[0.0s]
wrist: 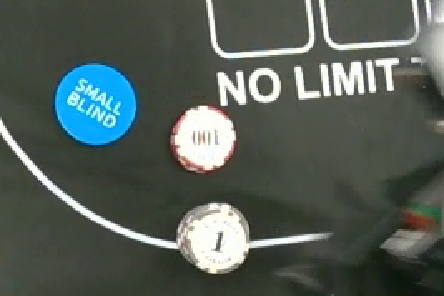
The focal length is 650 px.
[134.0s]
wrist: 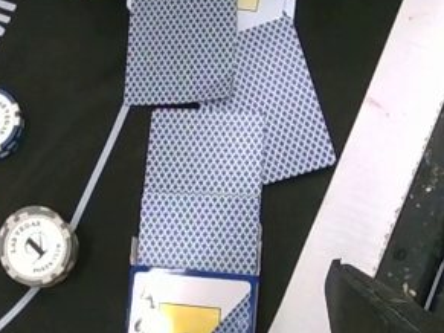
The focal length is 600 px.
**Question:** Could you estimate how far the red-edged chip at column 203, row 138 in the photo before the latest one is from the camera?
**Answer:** 412 mm.

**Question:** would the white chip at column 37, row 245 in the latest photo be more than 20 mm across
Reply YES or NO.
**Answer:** YES.

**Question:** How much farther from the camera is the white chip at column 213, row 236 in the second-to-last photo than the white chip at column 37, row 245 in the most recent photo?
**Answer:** 84 mm.

